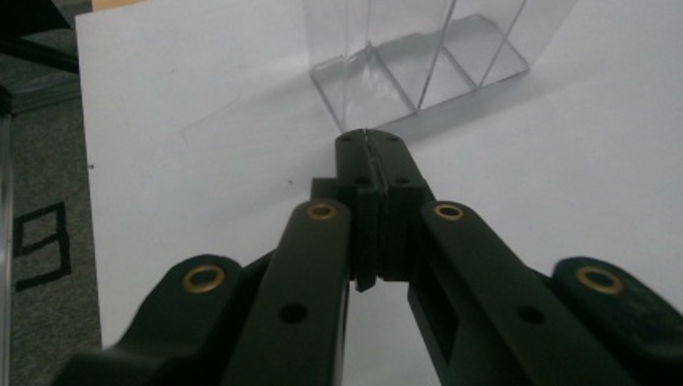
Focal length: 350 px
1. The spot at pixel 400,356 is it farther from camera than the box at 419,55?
nope
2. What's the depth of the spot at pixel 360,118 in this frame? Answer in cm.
approximately 19.2 centimeters
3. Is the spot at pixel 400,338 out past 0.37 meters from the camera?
nope
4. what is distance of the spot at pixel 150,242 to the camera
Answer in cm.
approximately 16.2 centimeters
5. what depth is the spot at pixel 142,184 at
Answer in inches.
approximately 6.9 inches
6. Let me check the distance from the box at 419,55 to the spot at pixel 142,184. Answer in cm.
approximately 15.1 centimeters
